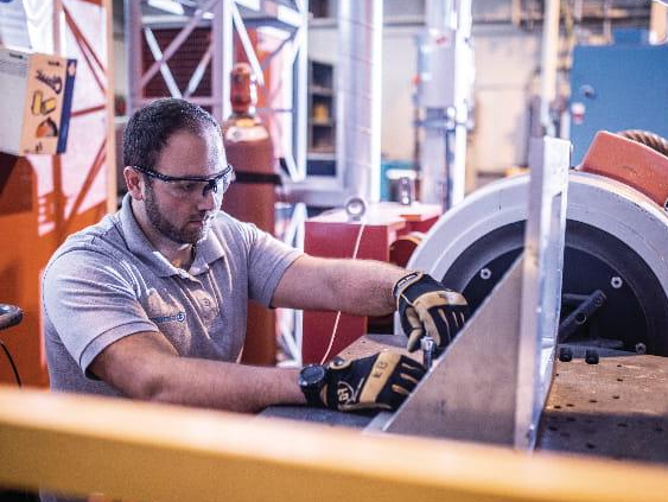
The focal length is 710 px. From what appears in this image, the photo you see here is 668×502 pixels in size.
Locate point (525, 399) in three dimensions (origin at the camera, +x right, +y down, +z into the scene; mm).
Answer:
(268, 208, 990)

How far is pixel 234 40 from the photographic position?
5.84m

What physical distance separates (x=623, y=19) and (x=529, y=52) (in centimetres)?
159

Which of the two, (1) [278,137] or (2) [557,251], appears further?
(1) [278,137]

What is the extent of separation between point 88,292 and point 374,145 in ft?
8.73

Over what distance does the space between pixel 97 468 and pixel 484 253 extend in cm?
144

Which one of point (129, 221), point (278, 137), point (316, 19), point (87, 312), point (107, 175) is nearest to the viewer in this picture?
point (87, 312)

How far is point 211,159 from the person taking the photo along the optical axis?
1.86 meters

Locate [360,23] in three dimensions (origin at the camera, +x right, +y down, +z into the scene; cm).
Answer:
(14, -125, 391)

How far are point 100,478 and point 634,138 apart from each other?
2.15 meters

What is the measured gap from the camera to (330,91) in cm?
1180

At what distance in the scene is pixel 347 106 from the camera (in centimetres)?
398

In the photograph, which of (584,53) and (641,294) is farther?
(584,53)

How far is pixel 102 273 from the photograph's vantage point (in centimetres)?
168

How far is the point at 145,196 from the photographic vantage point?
1.89 m

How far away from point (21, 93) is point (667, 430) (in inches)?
104

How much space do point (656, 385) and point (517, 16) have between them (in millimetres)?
11827

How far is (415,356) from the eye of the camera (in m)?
1.70

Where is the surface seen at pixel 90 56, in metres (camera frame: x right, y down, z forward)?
(-1.23, -0.98, 3.61)

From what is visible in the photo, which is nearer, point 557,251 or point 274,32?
point 557,251

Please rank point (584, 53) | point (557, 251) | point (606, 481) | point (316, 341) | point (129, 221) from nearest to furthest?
point (606, 481)
point (557, 251)
point (129, 221)
point (316, 341)
point (584, 53)

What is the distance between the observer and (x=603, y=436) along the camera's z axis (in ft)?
3.95

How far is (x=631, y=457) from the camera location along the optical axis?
3.67ft
